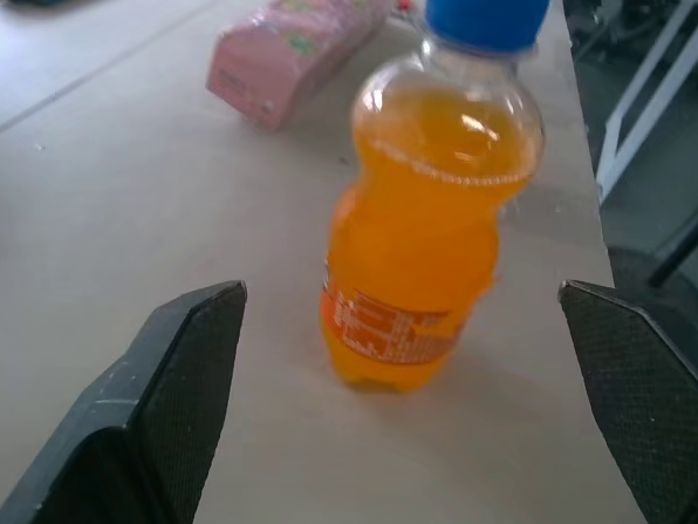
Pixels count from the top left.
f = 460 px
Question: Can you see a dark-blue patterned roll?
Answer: Nope.

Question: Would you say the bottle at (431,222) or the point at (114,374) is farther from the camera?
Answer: The bottle at (431,222).

